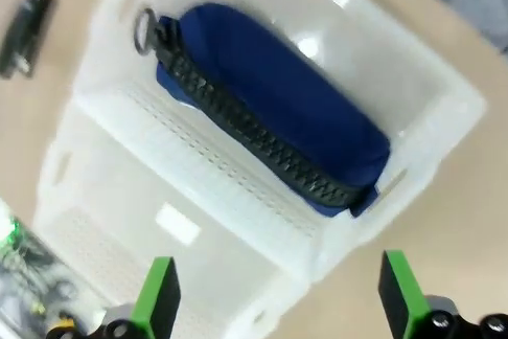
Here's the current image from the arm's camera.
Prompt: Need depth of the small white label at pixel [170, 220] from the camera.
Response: ~17.1 in

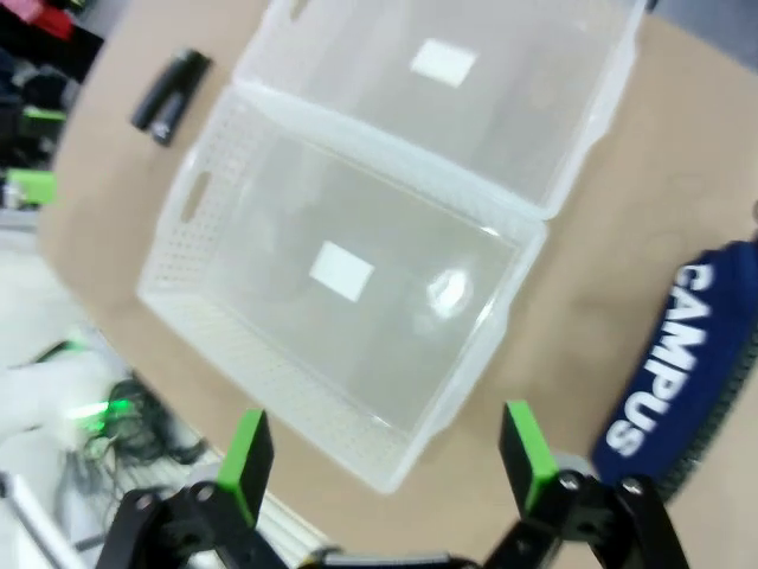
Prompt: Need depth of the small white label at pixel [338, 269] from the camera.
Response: ~14.7 in

